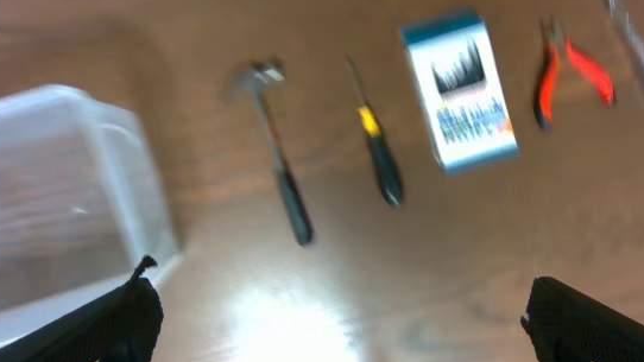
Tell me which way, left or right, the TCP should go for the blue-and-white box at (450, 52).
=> Right, judging by the image.
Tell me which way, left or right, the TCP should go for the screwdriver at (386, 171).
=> Right, judging by the image.
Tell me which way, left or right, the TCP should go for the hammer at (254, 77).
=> Left, judging by the image.
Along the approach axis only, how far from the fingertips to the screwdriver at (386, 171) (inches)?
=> The screwdriver at (386, 171): 10.7 in.
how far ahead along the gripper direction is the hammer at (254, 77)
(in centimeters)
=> 31.2 cm.
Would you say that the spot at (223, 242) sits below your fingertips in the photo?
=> No.
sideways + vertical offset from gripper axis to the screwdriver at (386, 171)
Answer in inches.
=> Move 1.7 in right and 3.5 in down.
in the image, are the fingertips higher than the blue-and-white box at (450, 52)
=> No.
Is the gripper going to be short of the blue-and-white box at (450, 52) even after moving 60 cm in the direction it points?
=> No.
